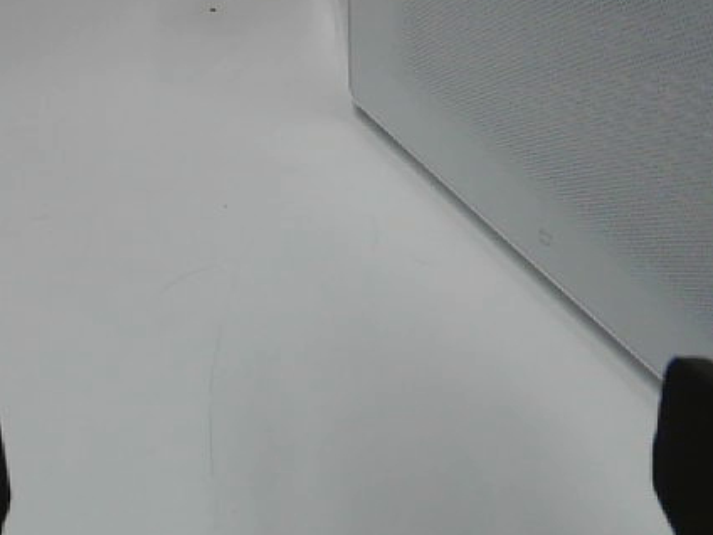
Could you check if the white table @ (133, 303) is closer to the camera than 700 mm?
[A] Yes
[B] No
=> [A]
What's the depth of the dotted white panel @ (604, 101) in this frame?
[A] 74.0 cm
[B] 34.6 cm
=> [B]
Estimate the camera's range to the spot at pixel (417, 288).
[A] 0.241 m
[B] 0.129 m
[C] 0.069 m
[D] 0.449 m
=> [D]
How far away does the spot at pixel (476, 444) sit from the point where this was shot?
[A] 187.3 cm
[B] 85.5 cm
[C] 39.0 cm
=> [C]
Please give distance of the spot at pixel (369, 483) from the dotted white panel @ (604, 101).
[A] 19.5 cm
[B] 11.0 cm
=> [A]
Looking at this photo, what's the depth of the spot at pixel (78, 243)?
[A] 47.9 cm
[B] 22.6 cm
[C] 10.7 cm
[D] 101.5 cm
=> [A]
